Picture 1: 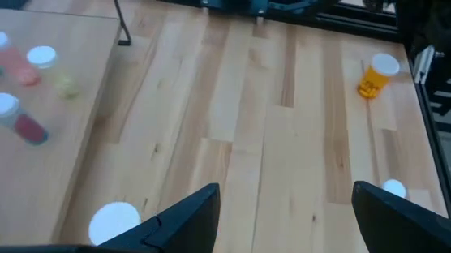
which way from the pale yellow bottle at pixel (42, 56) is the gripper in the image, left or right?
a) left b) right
b
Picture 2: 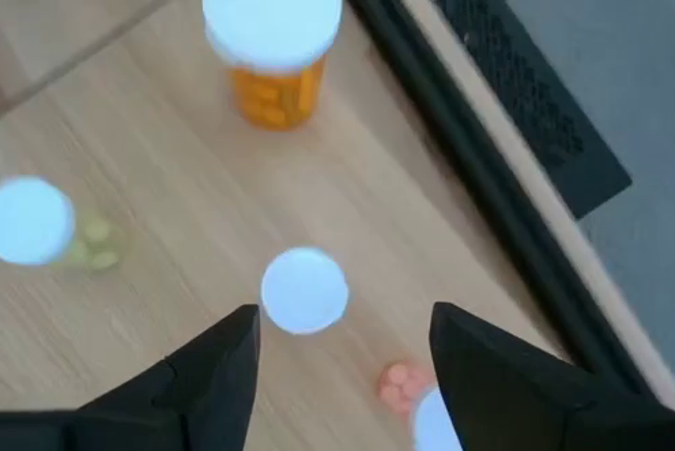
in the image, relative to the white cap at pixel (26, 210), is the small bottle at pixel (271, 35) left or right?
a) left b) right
b
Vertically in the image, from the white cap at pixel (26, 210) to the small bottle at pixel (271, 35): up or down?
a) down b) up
b
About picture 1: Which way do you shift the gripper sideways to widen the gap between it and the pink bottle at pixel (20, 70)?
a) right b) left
a
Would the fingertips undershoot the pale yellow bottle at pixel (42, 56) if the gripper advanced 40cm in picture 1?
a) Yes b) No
b
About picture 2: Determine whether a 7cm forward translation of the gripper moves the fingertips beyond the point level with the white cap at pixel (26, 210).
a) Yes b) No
a
